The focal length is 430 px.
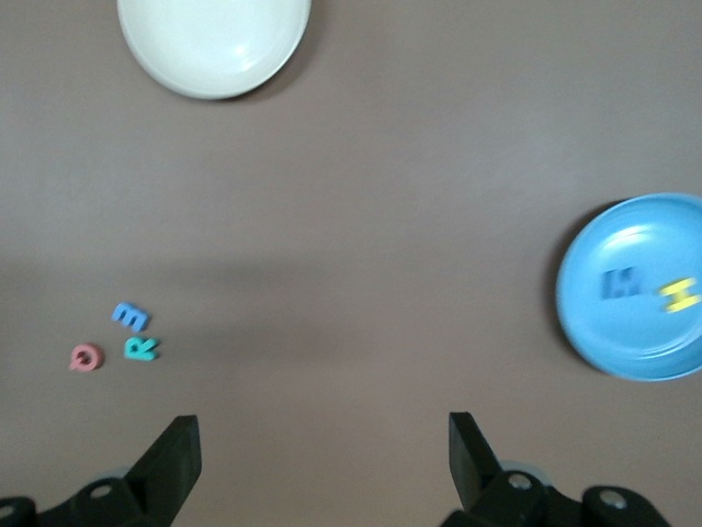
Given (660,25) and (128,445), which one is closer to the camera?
(660,25)

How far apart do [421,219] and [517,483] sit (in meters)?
0.379

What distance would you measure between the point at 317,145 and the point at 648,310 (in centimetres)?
40.3

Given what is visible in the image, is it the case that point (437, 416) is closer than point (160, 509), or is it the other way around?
point (160, 509)

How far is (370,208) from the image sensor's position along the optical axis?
0.468m

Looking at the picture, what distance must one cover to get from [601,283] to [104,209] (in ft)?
1.840

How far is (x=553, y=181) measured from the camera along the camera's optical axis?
454mm

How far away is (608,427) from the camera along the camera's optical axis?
482 millimetres

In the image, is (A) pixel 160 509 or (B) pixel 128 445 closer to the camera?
(A) pixel 160 509

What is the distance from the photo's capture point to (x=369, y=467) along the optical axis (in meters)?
0.503

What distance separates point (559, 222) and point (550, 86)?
5.66 inches

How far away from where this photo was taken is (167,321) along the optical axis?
0.494m

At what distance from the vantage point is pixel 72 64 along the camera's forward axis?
1.527ft

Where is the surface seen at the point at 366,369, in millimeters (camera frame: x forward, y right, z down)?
(489, 15, 120)

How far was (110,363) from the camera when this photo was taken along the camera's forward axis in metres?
0.504

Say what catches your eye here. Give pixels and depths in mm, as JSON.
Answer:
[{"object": "blue plate", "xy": [614, 340], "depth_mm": 462}, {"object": "cream plate", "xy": [214, 40], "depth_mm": 451}]

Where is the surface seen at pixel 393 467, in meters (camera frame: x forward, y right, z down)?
(0.502, 0.047, 0.239)

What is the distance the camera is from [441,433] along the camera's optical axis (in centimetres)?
49.4
